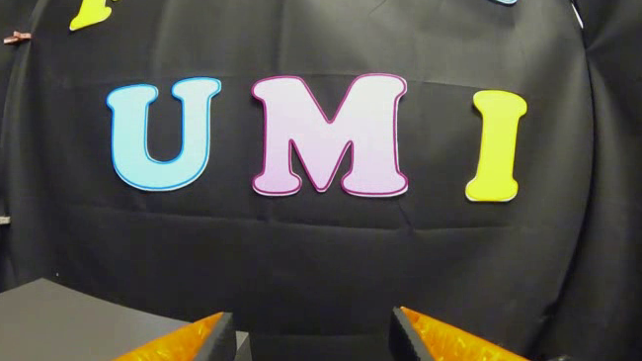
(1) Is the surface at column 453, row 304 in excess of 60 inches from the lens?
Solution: Nope
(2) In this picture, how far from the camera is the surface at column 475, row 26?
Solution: Around 70.1 centimeters
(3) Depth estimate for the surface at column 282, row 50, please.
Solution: Around 71.8 centimeters
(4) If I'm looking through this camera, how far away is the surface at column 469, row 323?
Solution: Around 75.7 centimeters
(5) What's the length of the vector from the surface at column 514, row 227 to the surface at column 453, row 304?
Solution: Around 28.7 centimeters
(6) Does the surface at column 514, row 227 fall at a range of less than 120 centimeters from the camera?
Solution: Yep
